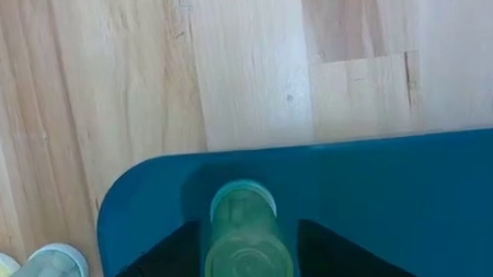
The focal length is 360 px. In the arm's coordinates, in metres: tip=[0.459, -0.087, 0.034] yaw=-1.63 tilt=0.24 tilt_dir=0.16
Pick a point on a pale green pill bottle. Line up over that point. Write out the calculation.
Pale green pill bottle: at (248, 260)
Spot straight below the gripper: (251, 233)
Offset right in the image ≈ -0.002 m
Offset up in the image ≈ 0.000 m
Image right, in the arm's axes = (cos(yaw), sin(yaw)) = (cos(-1.63), sin(-1.63)) = (-0.059, -0.998)
Image up, in the arm's axes = (-sin(yaw), cos(yaw)) = (0.998, -0.059)
Move = offset right × image right + offset up × image up = -0.002 × (-0.059, -0.998) + 0.000 × (0.998, -0.059) = (0.000, 0.002) m
New position = tip + move = (0.459, -0.087) + (0.000, 0.002) = (0.459, -0.085) m
Distance to move = √(0.000² + 0.002²) = 0.002 m
Lined up already (within 0.02 m)? 0.002 < 0.02, so yes
